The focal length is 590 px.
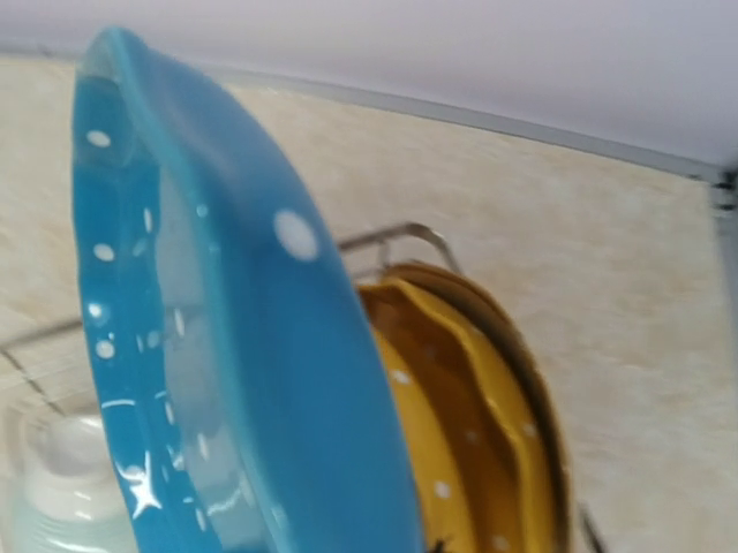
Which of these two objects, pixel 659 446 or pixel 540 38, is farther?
pixel 540 38

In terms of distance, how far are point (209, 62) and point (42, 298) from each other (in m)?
0.303

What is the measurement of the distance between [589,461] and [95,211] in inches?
14.66

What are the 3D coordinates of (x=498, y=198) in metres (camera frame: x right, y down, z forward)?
(0.121, -0.070, 0.517)

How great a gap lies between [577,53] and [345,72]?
0.228m

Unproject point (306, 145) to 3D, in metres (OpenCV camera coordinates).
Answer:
(-0.052, -0.120, 0.529)

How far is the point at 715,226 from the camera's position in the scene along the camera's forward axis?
52.6cm

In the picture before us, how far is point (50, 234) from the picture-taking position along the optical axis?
0.463 m

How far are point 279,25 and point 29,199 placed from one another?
285 millimetres

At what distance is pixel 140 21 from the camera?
0.556 m

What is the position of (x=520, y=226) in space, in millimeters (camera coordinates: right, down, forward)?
(137, -44, 503)

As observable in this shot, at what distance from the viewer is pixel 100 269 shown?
18.6 cm

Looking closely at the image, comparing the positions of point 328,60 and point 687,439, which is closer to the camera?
point 687,439

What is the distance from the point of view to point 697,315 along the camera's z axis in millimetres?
473

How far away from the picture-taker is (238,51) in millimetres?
575

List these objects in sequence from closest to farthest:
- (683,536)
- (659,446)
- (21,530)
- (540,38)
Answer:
(21,530)
(683,536)
(659,446)
(540,38)

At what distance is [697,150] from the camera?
0.578 meters

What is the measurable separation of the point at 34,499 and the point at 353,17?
0.465 metres

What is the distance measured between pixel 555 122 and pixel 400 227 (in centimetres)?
22.8

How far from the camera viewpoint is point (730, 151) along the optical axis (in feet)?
1.862

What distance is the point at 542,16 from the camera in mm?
485

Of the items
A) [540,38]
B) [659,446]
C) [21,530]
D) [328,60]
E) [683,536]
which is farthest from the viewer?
[328,60]

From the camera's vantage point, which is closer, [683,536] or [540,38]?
[683,536]
